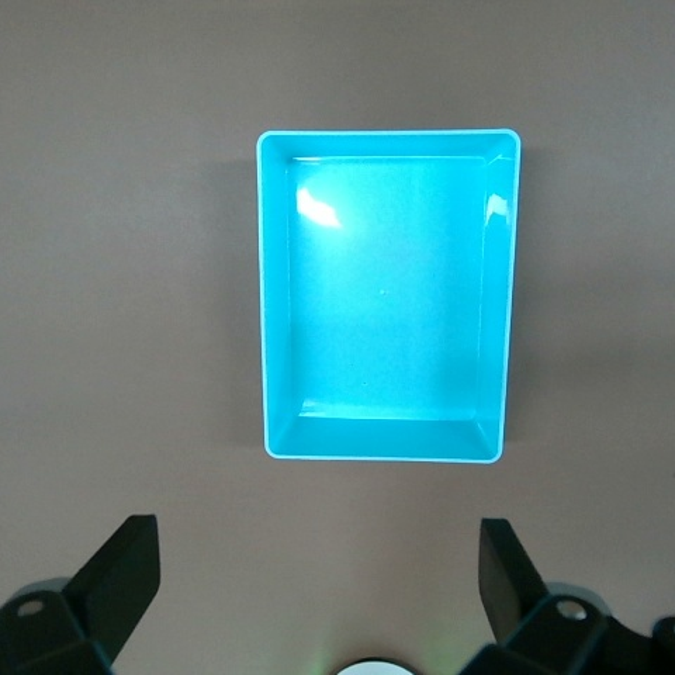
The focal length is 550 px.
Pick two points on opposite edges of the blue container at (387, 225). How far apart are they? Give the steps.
True size ≈ 32.3 cm
Opposite edges: (388, 132), (388, 459)
Apparent size = 459 - 132 = 327 px
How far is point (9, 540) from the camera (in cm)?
71.3
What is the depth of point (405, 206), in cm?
60.5
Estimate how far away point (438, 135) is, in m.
0.498
